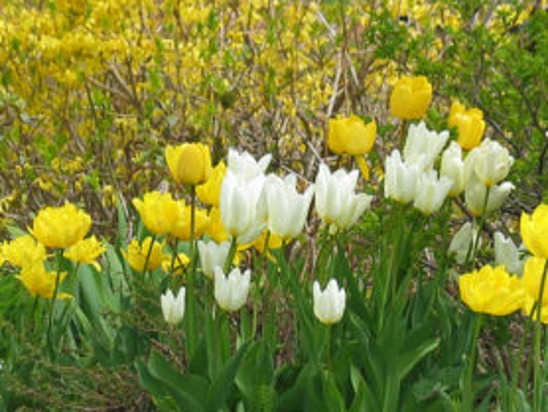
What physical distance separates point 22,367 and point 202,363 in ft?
3.57

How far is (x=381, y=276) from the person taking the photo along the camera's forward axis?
16.3ft

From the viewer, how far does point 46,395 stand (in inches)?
215

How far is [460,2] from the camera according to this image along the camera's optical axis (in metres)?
6.39

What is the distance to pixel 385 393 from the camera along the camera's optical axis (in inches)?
190

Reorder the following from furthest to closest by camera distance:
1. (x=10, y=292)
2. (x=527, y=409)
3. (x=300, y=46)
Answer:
(x=300, y=46) → (x=10, y=292) → (x=527, y=409)

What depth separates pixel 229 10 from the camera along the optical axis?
7.51 m

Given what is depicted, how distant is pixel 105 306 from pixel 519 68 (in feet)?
5.85

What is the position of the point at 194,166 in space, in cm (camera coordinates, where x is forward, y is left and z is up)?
(476, 25, 12)

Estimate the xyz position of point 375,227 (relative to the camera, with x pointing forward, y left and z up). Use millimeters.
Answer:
(5371, -354, -76)

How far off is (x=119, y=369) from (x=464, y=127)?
1.47 meters

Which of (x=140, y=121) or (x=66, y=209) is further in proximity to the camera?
(x=140, y=121)

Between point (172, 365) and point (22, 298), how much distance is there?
128cm

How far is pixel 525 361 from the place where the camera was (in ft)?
17.2

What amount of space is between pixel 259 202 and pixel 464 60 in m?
1.71

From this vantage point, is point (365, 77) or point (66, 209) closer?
point (66, 209)

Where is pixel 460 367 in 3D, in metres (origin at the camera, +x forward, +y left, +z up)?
(5.04, -0.61, -0.53)

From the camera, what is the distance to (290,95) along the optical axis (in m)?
7.07

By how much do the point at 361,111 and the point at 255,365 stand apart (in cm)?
243

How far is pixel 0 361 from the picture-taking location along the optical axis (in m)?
6.01

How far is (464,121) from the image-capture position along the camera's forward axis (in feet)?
15.9

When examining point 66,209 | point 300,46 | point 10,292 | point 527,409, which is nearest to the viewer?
point 527,409

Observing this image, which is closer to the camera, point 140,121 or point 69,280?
point 69,280
